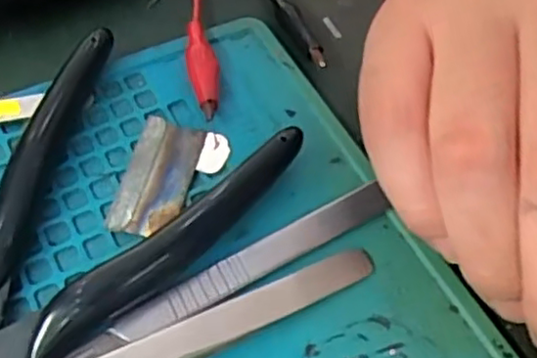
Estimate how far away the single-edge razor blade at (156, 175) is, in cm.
18.8
